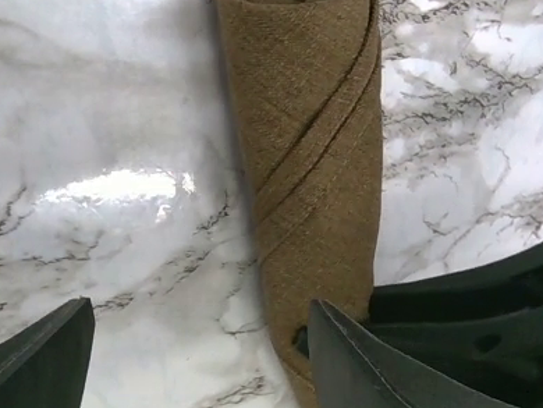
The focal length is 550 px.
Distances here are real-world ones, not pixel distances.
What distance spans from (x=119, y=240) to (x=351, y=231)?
0.283 ft

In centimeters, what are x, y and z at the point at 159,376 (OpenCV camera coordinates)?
(-4.8, 7.5, 22.8)

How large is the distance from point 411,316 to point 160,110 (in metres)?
0.13

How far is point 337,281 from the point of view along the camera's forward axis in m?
0.21

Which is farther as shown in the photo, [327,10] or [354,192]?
[354,192]

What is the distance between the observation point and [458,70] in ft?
0.89

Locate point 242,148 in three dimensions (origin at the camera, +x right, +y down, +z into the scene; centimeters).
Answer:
(-1.0, -1.9, 19.5)

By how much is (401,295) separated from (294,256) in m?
0.06

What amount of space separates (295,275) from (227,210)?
0.04m

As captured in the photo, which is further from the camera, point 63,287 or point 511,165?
point 511,165

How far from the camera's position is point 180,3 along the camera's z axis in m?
0.18

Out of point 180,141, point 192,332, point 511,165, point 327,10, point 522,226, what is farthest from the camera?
point 522,226

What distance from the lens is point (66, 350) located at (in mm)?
119

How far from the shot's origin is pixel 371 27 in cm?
18.4

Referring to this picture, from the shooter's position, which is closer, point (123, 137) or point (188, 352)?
point (123, 137)

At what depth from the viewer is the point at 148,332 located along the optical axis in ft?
0.71

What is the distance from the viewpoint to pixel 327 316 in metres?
0.13

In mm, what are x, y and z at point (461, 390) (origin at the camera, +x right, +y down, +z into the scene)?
(30, 30, 88)

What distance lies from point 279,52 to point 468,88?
5.79 inches

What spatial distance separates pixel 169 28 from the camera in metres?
0.18

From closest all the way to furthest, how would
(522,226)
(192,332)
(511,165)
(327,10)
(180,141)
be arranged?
(327,10)
(180,141)
(192,332)
(511,165)
(522,226)

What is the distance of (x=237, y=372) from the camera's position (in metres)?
0.26

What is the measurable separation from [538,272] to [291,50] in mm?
118
